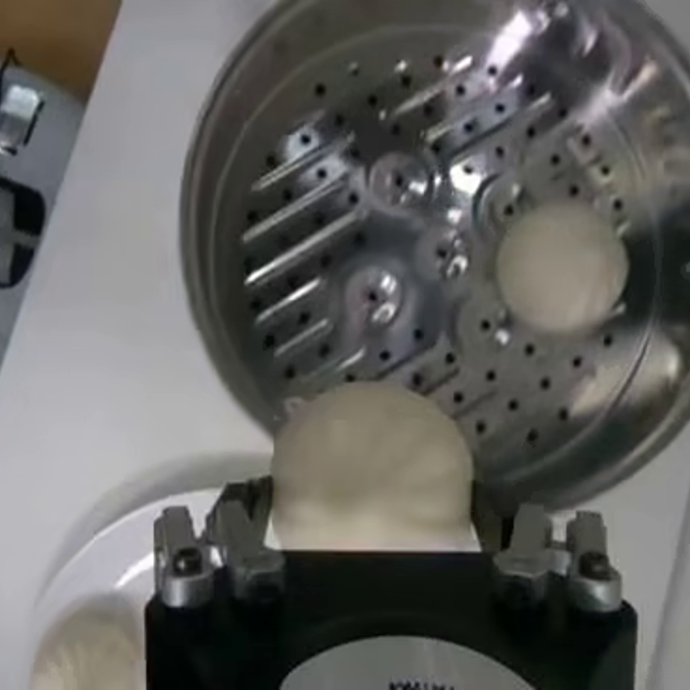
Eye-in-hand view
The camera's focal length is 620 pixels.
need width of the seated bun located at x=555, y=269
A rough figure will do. About 75 millimetres.
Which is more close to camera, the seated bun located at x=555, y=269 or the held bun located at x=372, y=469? The held bun is nearer the lens.
